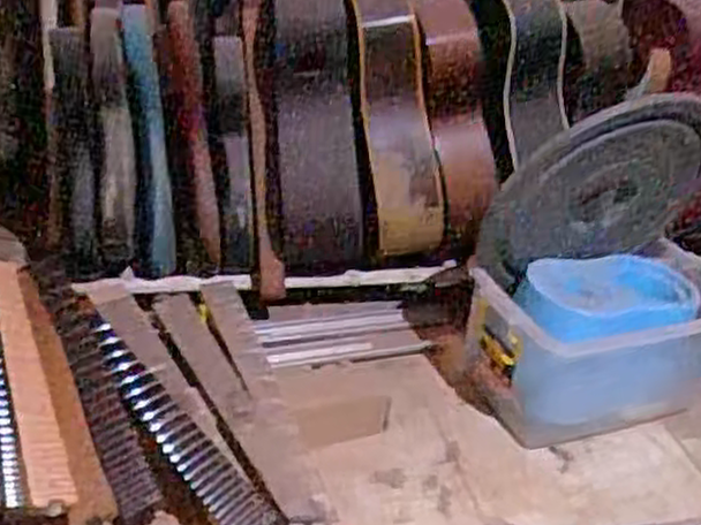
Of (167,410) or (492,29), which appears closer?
(167,410)

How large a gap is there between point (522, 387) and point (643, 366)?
19.5 centimetres

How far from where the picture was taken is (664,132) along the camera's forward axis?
49.82 inches

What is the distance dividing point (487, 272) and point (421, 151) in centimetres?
24.0

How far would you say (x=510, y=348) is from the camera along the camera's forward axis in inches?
53.85

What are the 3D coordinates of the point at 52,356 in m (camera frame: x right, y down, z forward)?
(-0.442, 0.139, 1.295)

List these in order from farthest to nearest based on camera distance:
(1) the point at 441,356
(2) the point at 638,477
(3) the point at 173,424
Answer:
(1) the point at 441,356 > (2) the point at 638,477 > (3) the point at 173,424

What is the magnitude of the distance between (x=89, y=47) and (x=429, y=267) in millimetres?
712

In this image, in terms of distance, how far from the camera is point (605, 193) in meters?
1.354

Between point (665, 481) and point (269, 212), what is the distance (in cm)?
79.4

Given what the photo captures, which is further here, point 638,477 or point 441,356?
point 441,356

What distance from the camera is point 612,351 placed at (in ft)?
4.570

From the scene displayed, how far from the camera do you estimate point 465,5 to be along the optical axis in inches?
57.89

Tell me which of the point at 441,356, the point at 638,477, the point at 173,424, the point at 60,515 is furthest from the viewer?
the point at 441,356

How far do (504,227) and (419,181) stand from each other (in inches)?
7.53

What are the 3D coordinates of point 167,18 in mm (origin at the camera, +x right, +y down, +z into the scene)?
(-298, -397, 1403)

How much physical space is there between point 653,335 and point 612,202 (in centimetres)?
21.7

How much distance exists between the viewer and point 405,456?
137.0cm

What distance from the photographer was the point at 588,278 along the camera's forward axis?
4.715 feet

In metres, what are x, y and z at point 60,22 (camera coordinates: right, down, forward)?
(-0.479, -0.397, 1.416)

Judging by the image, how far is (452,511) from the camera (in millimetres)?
1304

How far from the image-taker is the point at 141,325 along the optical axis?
1430 mm

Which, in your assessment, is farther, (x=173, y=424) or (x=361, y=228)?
(x=361, y=228)
